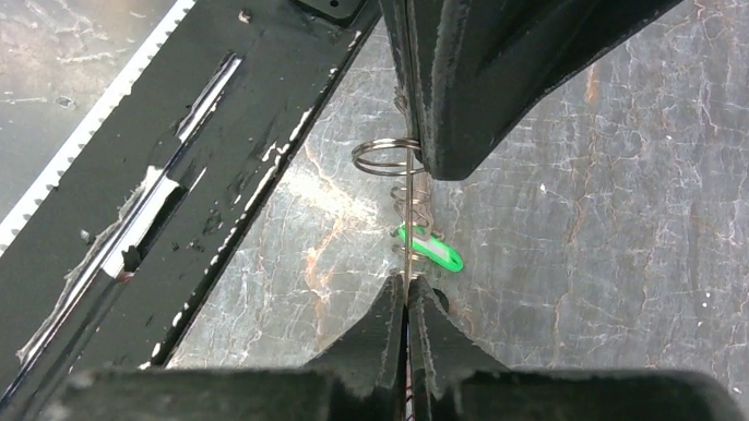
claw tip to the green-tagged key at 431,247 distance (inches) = 6.0
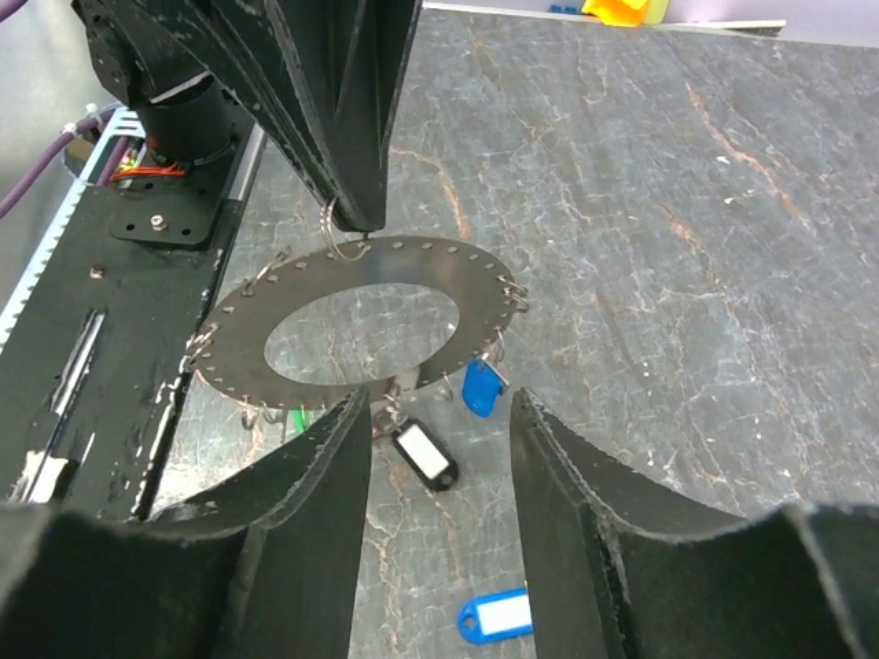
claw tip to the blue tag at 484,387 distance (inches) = 7.7
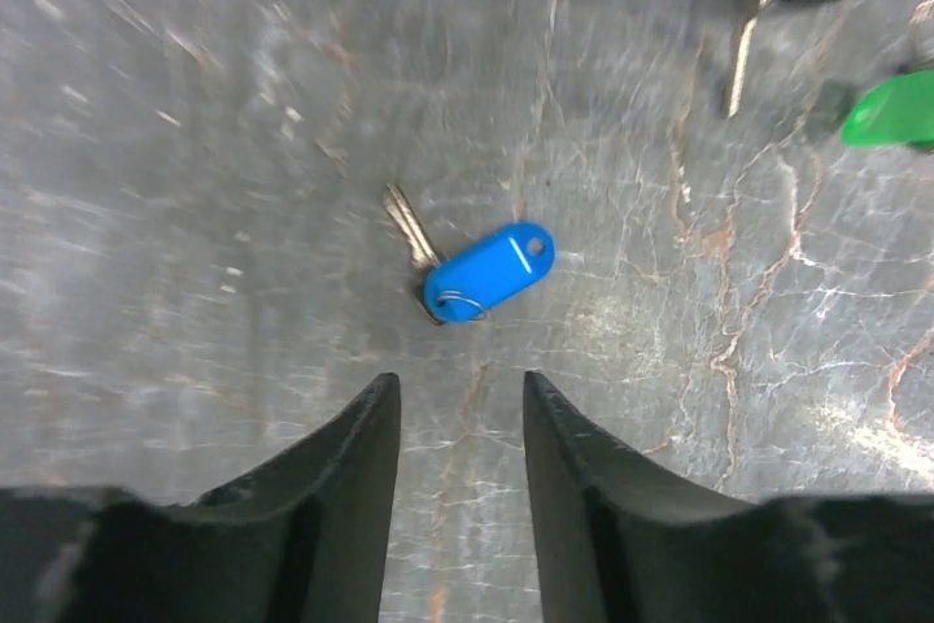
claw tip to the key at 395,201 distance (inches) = 3.0
